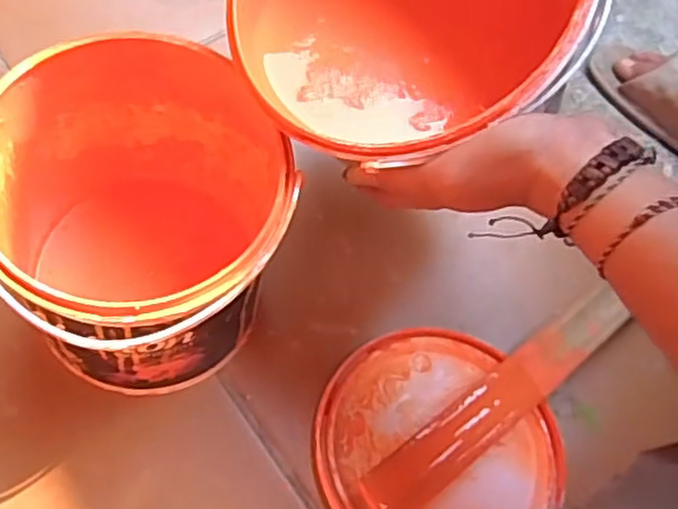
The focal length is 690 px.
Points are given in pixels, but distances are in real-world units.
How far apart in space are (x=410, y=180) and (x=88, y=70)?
213 mm

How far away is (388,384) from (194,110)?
24.7 cm

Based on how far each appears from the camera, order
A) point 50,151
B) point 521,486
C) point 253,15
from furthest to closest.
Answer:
1. point 521,486
2. point 50,151
3. point 253,15

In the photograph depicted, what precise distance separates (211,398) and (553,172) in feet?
0.957

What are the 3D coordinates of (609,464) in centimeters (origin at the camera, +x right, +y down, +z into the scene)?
(19.5, 15.4, 53.7)

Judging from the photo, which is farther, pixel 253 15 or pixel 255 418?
pixel 255 418

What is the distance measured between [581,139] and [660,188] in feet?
0.146

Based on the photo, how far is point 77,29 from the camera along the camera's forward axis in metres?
0.609

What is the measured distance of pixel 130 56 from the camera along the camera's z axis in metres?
0.409

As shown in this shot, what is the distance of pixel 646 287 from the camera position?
294 millimetres

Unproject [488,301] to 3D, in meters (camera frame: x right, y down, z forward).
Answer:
(0.118, 0.038, 0.580)

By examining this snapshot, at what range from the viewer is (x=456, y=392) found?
20.86 inches

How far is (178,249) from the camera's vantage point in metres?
0.523

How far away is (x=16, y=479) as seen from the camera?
0.449 metres

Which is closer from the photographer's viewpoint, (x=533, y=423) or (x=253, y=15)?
(x=253, y=15)

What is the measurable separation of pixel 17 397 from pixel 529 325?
1.302 feet

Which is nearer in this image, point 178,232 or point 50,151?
point 50,151

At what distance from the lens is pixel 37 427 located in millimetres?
463

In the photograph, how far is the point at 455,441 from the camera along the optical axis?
494 millimetres

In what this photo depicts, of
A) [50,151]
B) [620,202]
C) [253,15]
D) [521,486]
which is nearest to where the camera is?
[620,202]

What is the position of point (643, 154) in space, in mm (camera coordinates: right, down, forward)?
(134, -44, 329)

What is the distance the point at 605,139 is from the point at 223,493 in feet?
1.077

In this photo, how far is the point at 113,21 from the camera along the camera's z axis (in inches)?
24.47
